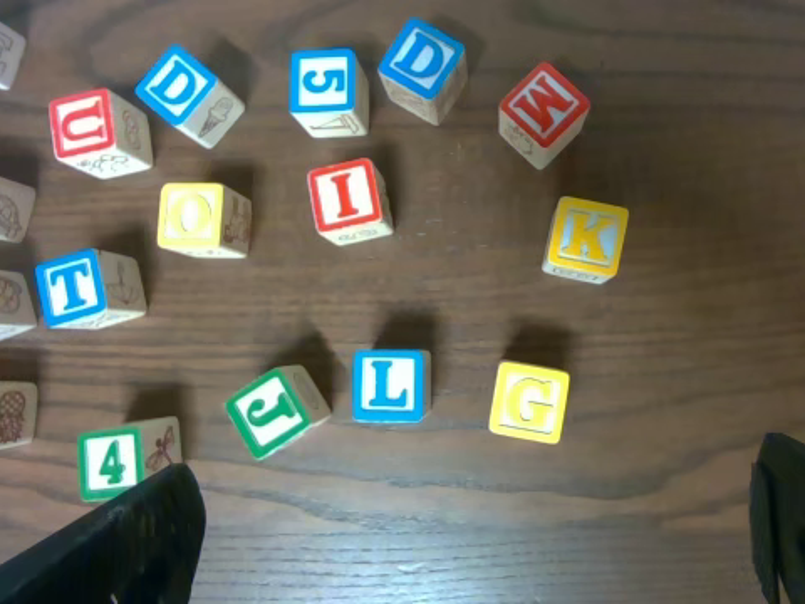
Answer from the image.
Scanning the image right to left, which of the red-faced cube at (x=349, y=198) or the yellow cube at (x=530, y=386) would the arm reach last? the red-faced cube
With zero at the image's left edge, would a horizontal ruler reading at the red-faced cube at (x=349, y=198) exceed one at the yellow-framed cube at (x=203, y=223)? yes
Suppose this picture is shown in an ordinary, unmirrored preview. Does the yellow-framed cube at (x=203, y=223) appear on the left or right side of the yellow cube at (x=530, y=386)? left
